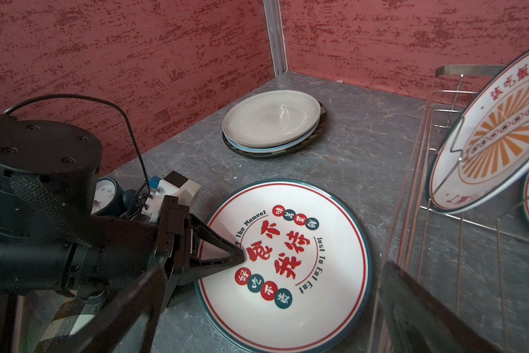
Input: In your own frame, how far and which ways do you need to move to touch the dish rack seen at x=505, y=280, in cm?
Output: right by 24 centimeters; down by 12 centimeters; forward by 8 centimeters
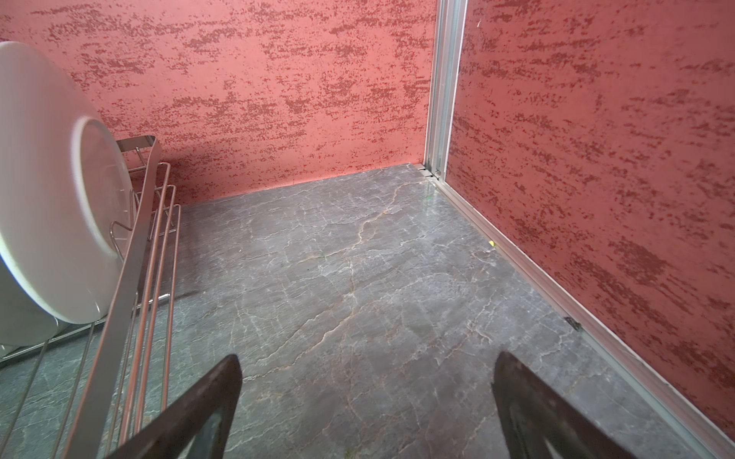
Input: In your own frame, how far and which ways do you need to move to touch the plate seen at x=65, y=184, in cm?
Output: left by 19 centimeters; up by 3 centimeters; forward by 10 centimeters
